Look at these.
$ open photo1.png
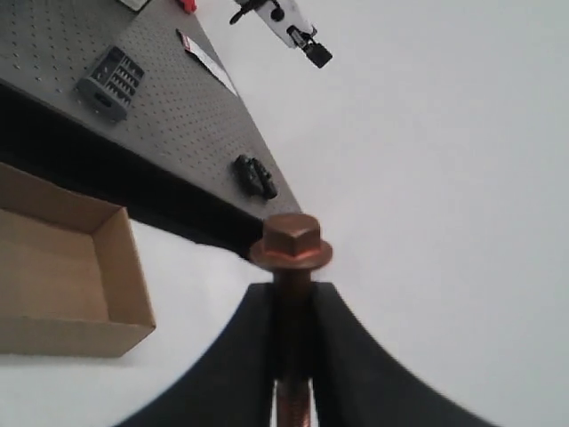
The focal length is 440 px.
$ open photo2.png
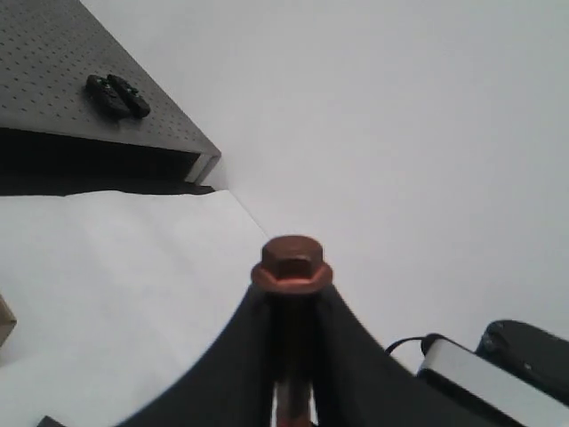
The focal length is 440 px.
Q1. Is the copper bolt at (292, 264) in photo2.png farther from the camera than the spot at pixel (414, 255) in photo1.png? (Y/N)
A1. N

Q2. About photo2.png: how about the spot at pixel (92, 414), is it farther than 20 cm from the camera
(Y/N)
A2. Y

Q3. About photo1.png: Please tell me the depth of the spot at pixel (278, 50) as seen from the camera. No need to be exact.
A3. approximately 126 cm

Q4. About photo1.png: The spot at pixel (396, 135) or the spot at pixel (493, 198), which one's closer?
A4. the spot at pixel (493, 198)

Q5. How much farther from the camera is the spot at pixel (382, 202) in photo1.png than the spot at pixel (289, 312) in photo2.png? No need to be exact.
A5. 81 cm

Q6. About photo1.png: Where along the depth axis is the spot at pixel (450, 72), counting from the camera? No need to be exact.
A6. approximately 91 cm

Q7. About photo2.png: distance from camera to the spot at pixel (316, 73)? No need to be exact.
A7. approximately 80 cm

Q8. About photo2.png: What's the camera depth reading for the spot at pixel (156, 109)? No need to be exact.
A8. approximately 85 cm

